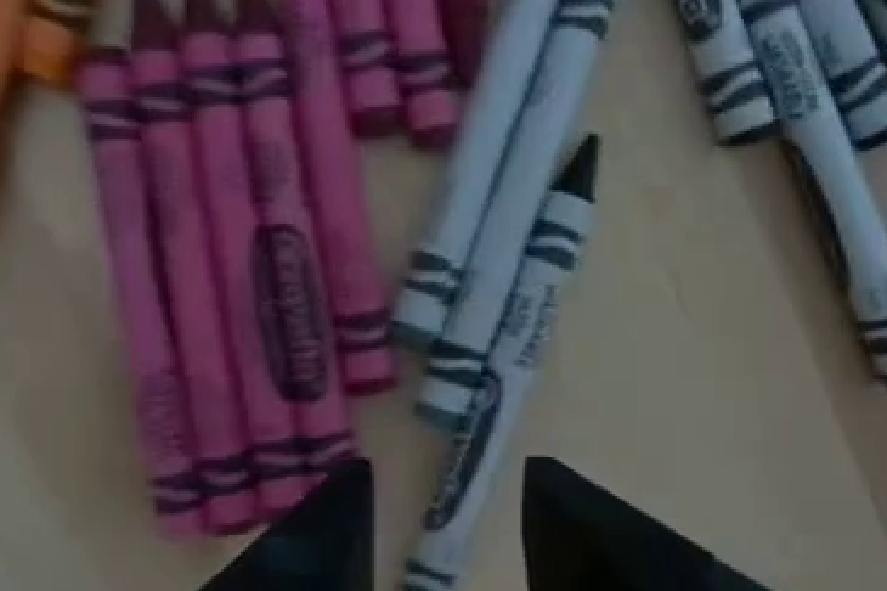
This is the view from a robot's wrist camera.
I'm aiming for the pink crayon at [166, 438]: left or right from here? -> left
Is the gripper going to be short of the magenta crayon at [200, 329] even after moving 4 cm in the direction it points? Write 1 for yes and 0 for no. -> 0
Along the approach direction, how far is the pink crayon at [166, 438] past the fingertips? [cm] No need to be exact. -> about 2 cm
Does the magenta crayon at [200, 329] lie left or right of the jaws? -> left
